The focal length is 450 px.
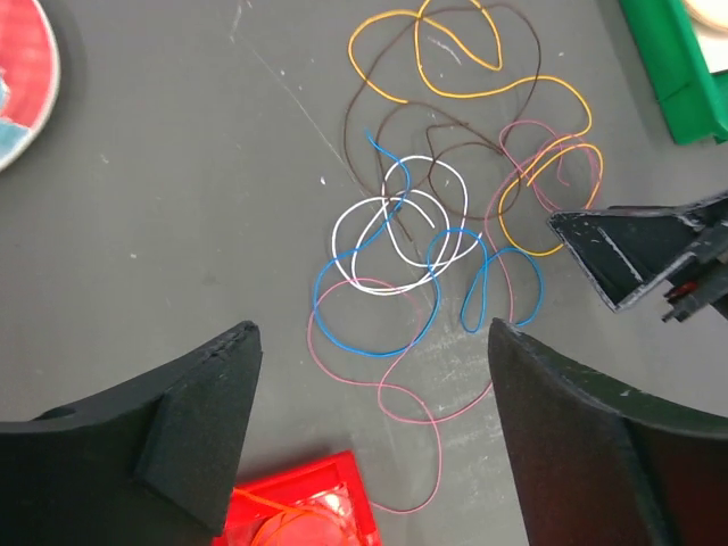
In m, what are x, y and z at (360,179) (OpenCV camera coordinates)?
(-0.009, -0.085, 0.399)

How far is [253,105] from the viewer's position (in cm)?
39.4

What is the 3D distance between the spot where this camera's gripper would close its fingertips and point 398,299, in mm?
243

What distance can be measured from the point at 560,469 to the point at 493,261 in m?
0.33

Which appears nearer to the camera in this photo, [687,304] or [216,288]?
[687,304]

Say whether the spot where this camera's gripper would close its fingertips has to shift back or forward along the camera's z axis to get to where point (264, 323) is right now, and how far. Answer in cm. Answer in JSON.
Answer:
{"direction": "forward", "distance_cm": 22.2}

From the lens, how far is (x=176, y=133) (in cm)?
38.1

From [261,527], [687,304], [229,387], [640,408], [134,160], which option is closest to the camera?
[640,408]

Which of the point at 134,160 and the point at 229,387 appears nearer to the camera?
the point at 229,387

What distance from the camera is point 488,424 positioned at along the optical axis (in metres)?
0.39

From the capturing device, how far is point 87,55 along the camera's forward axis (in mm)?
379

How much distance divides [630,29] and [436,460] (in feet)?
1.56

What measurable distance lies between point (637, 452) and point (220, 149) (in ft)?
1.27

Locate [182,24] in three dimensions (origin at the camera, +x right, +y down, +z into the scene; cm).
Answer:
(-16.8, -22.4, 39.4)

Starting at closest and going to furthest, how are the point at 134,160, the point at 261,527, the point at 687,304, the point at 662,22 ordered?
1. the point at 687,304
2. the point at 261,527
3. the point at 134,160
4. the point at 662,22

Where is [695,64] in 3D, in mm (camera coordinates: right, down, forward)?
(295, -190, 398)

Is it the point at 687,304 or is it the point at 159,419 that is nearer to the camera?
the point at 159,419

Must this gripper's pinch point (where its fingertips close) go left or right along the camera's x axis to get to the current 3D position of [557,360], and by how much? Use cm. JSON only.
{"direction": "right", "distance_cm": 4.4}

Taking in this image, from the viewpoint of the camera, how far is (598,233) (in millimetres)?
280

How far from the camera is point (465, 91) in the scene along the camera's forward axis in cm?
42.6

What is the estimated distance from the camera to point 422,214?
403 millimetres

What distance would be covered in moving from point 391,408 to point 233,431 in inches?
10.76

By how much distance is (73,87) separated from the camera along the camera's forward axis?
374mm

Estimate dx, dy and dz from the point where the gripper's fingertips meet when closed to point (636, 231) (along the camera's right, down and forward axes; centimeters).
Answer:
(15.8, -4.4, 11.4)

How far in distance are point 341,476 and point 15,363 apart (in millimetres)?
267

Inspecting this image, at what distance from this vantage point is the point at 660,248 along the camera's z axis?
0.25 m

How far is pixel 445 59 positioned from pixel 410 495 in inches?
15.71
